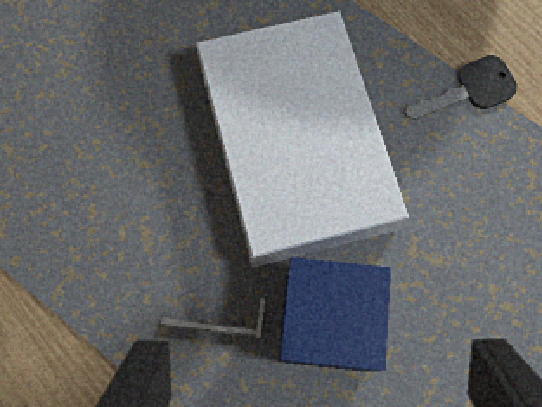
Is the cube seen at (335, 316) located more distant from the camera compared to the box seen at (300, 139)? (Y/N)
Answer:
N
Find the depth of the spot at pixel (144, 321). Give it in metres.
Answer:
0.262 m
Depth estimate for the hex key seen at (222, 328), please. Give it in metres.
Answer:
0.258 m
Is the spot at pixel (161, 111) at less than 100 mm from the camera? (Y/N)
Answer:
N
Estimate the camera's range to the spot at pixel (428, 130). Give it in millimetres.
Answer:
290 mm
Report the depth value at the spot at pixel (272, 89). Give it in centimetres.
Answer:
26.8 cm
